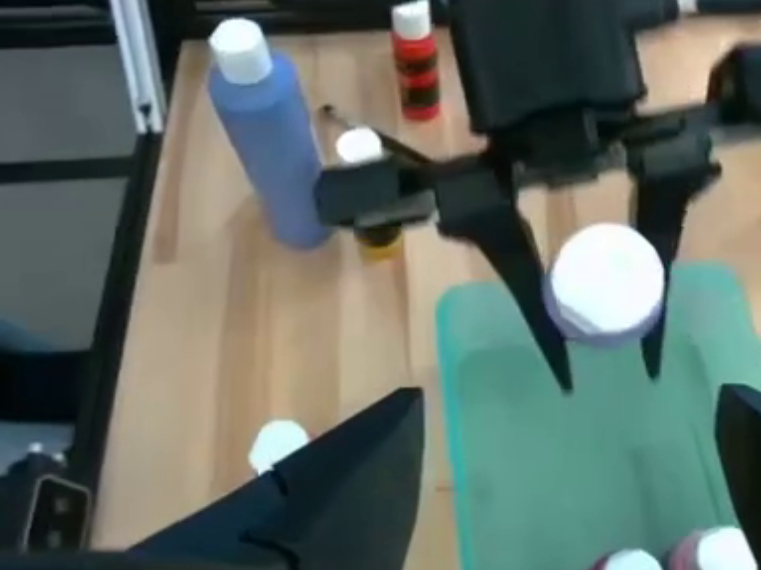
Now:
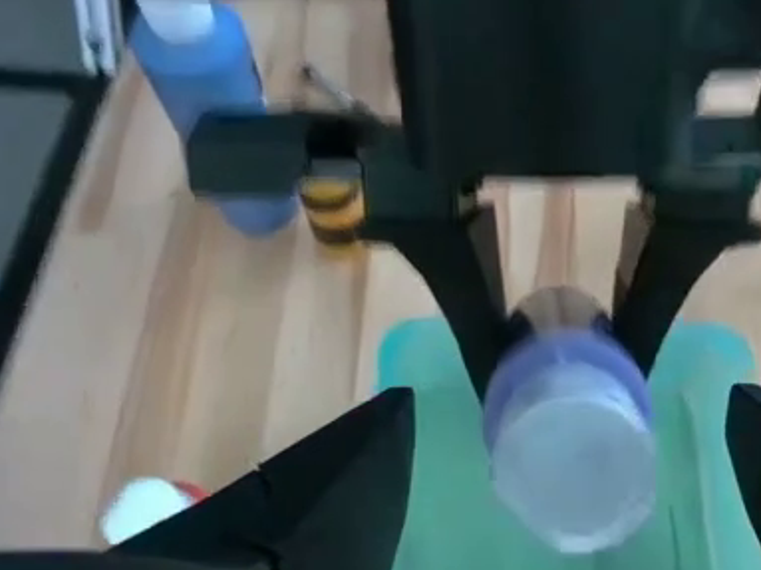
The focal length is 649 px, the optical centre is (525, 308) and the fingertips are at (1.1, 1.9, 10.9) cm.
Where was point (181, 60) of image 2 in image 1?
[248, 99]
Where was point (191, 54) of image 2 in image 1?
[255, 94]
